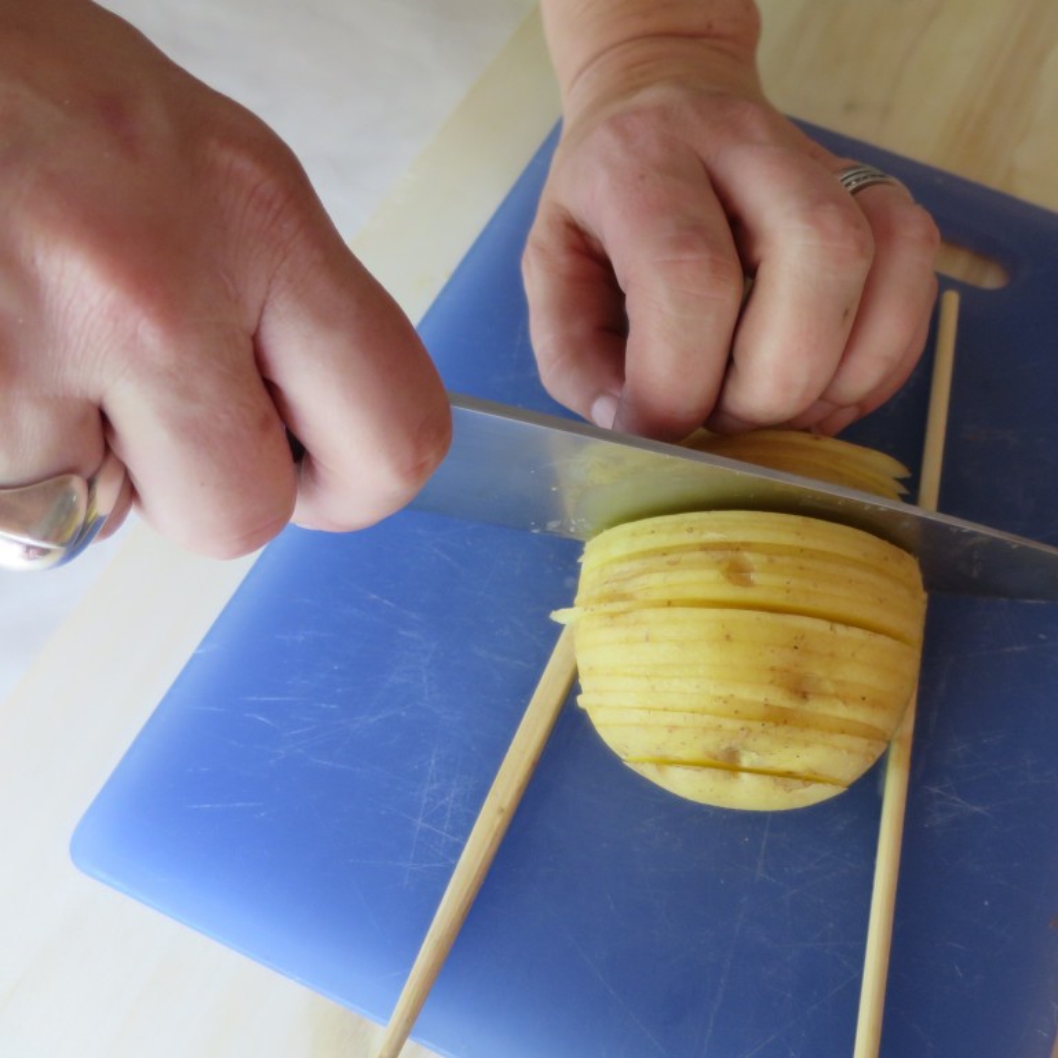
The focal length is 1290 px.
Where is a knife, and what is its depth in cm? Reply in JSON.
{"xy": [689, 478], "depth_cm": 25.9}
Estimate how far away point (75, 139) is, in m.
0.177
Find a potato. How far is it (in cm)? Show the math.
Location: (752, 637)
Edge pixels: (623, 758), (901, 473)
Span in pixels = √((901 - 623)² + (758 - 473)²) = 398 px
Actual span ≈ 8.0 cm
Distance = focal length × actual span / span in pixels = 1290 × 8.0 / 398 = 25.9 cm
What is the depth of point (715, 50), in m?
0.314
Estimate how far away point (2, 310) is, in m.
0.174
